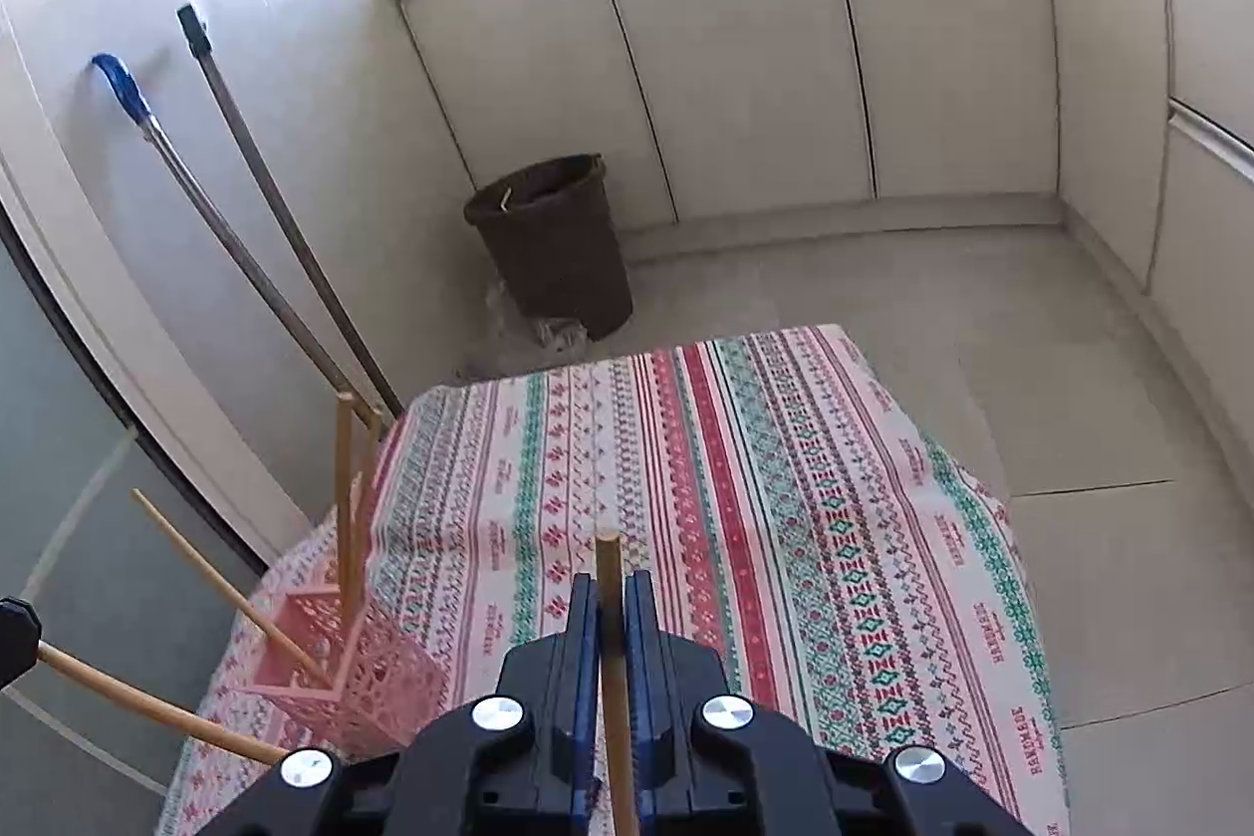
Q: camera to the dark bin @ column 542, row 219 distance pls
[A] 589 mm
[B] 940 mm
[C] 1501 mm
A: B
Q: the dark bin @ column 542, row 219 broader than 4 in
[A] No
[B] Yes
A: B
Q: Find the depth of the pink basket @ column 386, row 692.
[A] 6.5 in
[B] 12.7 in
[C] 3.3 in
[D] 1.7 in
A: B
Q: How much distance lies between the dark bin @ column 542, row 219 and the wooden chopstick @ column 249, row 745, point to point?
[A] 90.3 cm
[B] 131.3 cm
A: A
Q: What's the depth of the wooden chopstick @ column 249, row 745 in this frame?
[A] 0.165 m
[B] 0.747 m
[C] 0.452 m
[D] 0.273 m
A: A
